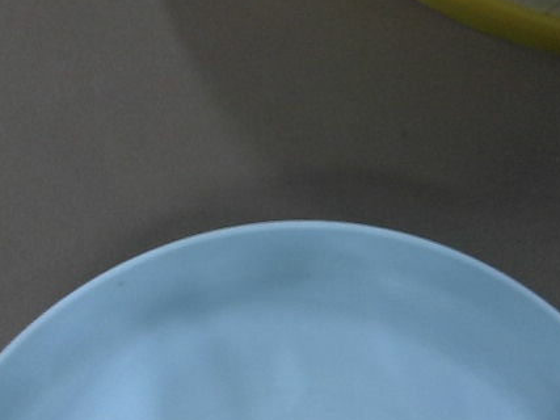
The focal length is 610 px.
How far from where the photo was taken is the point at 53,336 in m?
0.139

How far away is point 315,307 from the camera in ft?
0.508

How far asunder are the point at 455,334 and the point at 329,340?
3.2 centimetres

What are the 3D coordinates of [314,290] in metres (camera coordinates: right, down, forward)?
(0.009, 0.021, 0.154)

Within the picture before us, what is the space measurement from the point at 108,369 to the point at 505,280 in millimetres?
100

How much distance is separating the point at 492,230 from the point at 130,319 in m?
0.098

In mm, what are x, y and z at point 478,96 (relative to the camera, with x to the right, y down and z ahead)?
(54, -31, 169)

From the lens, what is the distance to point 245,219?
0.534ft

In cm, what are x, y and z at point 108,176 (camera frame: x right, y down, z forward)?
(-4.6, -0.9, 16.3)

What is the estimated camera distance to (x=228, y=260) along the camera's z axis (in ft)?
0.481

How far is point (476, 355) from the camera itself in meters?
0.153

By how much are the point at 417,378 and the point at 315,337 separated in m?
0.029

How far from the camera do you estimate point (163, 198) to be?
16.2 cm

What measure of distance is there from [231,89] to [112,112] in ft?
0.106

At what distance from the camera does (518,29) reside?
0.158 metres

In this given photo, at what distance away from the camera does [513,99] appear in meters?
0.169

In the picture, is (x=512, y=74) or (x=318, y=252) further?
(x=512, y=74)

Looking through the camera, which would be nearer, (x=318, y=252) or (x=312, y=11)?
(x=318, y=252)

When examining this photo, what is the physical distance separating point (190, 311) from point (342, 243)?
0.042 metres

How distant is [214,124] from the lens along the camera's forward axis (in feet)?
0.541
